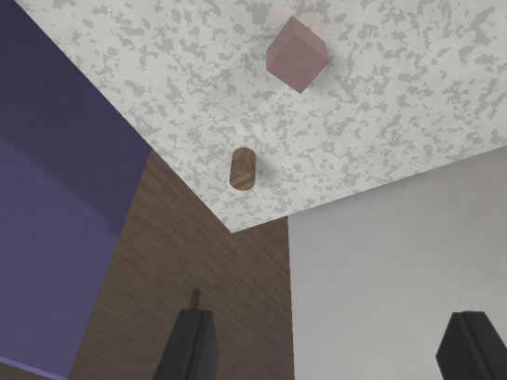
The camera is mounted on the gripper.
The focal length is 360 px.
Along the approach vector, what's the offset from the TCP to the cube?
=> ~28.8 centimeters
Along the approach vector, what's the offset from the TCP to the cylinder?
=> ~31.5 centimeters
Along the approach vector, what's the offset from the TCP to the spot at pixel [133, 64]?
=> ~32.9 centimeters
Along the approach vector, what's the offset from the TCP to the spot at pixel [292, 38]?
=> ~28.5 centimeters
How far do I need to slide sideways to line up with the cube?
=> left 0.7 centimeters
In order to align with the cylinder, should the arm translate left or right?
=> left
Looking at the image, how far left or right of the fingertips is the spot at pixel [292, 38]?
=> left 1.0 centimeters
